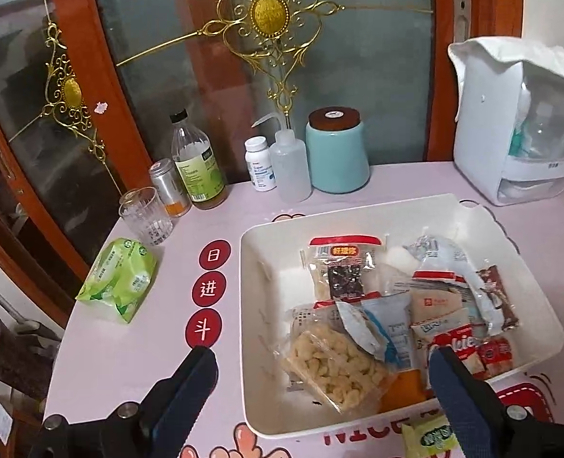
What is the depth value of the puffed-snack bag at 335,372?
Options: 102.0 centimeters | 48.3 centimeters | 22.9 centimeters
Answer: 22.9 centimeters
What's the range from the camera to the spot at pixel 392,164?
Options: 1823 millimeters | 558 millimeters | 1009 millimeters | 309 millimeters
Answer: 558 millimeters
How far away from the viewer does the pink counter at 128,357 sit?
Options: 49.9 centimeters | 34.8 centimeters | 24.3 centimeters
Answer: 34.8 centimeters
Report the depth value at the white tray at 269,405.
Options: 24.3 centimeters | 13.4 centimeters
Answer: 24.3 centimeters
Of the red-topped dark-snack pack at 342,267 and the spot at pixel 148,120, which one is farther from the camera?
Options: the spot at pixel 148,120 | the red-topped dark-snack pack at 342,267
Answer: the spot at pixel 148,120
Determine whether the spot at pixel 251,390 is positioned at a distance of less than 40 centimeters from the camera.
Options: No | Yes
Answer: Yes
